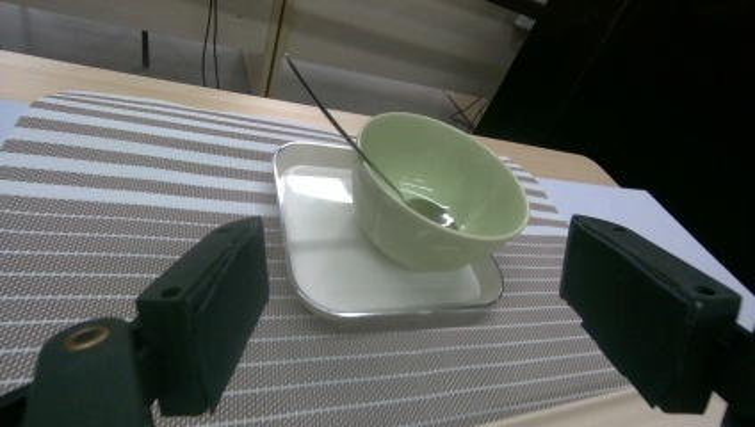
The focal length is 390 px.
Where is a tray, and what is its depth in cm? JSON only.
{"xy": [353, 283], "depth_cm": 24.0}
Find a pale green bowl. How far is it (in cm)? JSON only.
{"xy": [433, 161], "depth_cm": 29.8}
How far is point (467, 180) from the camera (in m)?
0.297
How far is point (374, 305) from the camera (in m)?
0.235
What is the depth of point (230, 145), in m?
0.290
